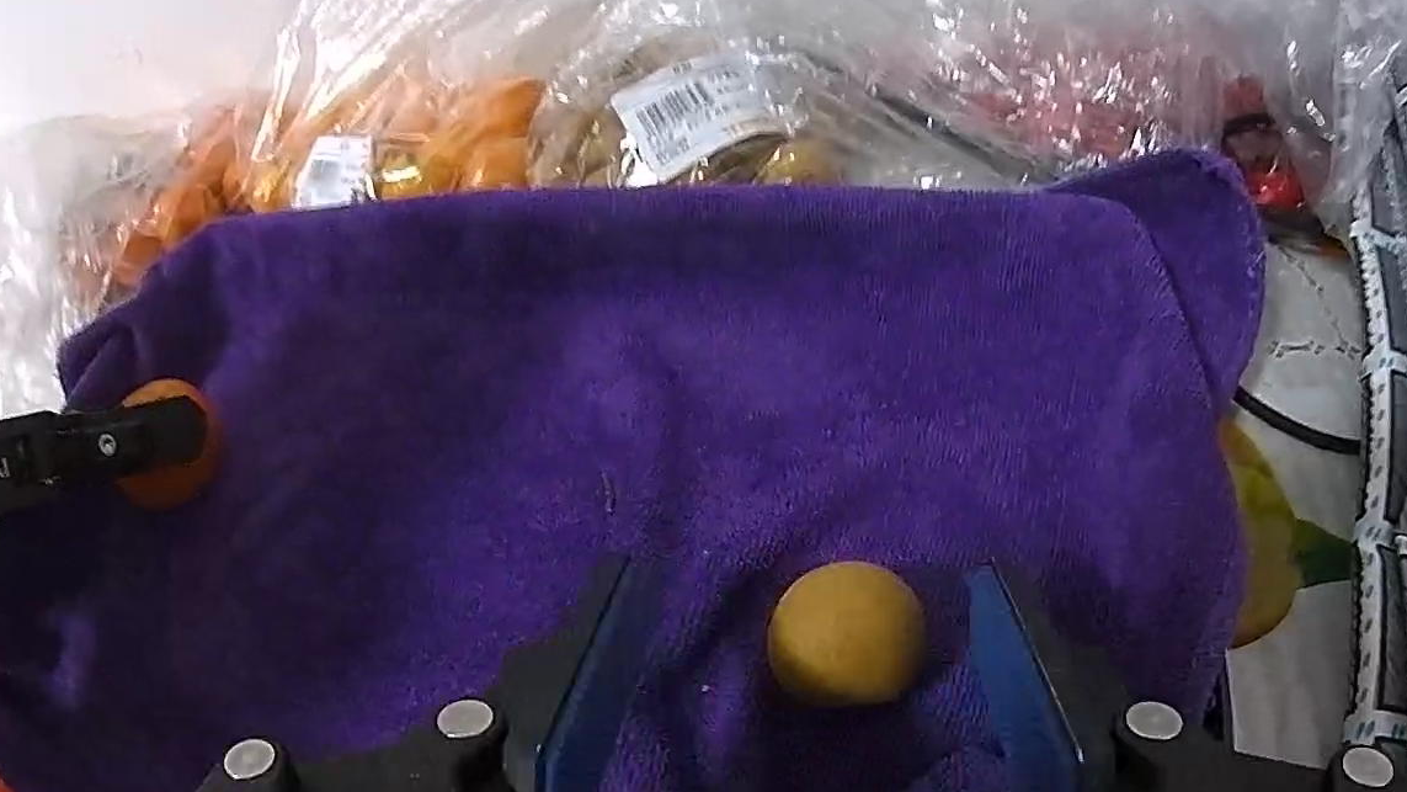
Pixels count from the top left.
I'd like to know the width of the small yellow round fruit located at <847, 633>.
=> The small yellow round fruit located at <847, 633> is approximately 27 millimetres in width.
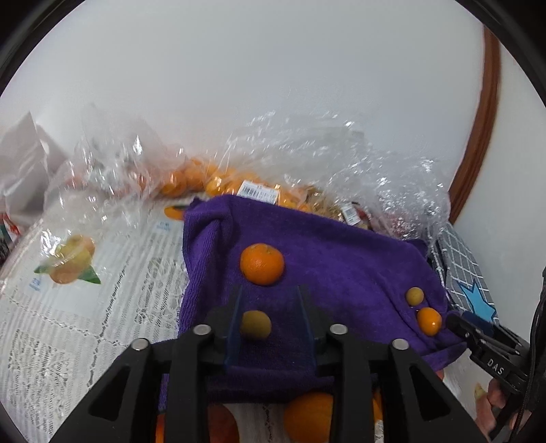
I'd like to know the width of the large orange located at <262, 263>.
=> The large orange located at <262, 263> is approximately 42 millimetres in width.
